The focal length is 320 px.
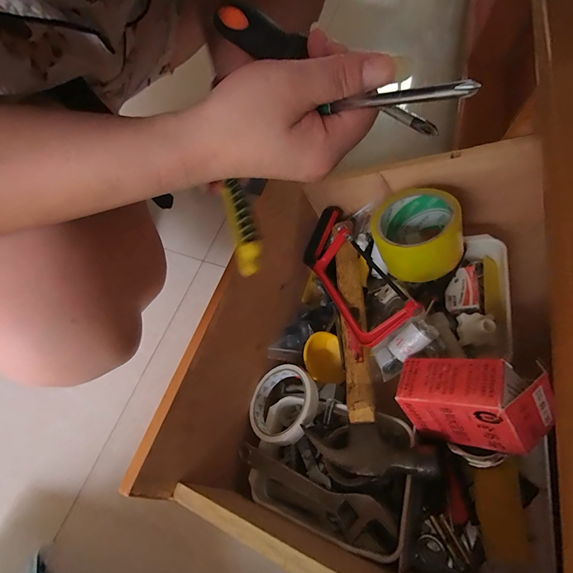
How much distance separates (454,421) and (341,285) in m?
0.203

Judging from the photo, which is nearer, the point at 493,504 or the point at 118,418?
the point at 493,504

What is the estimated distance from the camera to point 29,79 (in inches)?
7.10

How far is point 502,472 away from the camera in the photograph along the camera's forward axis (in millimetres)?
288

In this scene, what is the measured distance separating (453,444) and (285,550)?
0.184 m

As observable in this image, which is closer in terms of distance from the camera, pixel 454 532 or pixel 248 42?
pixel 248 42

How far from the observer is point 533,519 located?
0.872 ft

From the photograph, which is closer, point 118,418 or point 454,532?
point 454,532

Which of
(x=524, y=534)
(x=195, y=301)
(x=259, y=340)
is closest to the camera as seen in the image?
(x=524, y=534)

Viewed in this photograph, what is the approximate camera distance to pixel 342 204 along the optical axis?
505mm

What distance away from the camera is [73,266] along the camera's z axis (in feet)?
0.757

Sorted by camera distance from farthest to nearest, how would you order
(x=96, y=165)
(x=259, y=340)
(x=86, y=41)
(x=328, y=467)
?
(x=259, y=340)
(x=328, y=467)
(x=86, y=41)
(x=96, y=165)

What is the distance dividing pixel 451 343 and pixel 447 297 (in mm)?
56

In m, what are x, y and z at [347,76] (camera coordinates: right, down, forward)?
(0.031, -0.106, 0.160)

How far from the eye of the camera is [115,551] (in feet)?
1.324

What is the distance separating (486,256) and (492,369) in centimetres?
20.2

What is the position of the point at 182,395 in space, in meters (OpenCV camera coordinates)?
(-0.105, 0.111, 0.323)

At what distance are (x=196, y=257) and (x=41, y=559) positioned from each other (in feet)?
1.472

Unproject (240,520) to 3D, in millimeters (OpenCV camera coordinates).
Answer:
(-39, 197, 268)

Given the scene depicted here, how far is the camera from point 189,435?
32.5 cm

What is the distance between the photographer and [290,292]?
0.486m

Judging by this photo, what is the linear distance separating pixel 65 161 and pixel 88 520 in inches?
18.21

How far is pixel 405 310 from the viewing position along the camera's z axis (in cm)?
31.8
